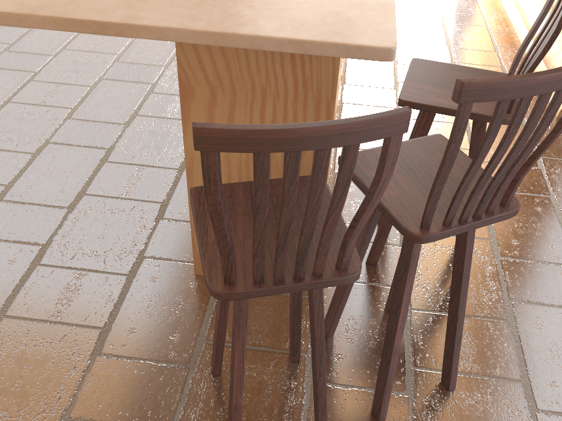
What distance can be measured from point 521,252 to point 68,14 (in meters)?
2.22

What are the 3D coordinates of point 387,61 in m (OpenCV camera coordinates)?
(0.27, -0.38, 1.48)

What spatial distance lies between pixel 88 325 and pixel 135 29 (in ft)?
4.23

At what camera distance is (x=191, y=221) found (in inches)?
93.3

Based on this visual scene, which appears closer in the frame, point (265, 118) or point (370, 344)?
point (265, 118)

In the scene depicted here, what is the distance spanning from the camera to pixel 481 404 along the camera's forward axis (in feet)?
6.89

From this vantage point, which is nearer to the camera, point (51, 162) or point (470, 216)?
point (470, 216)

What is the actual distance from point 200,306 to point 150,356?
302mm

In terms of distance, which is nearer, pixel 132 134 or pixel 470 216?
pixel 470 216

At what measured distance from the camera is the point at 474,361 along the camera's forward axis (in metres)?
2.24

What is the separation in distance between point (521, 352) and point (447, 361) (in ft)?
1.36

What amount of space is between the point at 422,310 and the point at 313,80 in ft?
3.67

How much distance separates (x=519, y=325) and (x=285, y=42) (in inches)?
63.9

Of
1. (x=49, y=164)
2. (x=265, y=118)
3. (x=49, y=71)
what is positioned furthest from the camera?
(x=49, y=71)

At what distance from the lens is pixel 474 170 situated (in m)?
1.39

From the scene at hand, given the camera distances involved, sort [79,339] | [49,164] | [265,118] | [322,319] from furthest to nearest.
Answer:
[49,164] > [79,339] > [265,118] > [322,319]

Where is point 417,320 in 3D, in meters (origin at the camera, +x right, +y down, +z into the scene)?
(0.57, 0.46, 2.40)

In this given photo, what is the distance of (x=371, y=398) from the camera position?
2.10m

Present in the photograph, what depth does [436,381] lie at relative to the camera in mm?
2170

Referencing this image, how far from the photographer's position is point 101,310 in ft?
7.82

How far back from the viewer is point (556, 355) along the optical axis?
2283 millimetres

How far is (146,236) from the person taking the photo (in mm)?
2743

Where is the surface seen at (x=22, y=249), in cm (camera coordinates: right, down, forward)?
(-117, 18, 265)
